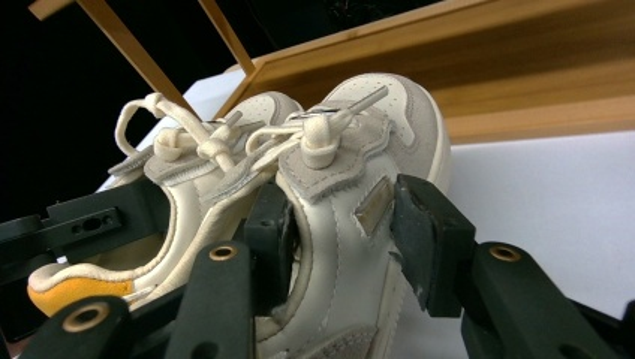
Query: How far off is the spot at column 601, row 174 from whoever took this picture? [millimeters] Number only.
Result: 174
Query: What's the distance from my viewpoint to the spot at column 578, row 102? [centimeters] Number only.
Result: 19.7
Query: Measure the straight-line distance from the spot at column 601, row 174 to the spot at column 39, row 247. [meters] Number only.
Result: 0.248
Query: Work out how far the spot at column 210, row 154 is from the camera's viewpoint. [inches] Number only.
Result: 5.0
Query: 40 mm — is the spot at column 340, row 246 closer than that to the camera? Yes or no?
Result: No.
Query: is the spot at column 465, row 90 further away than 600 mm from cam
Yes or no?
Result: No.
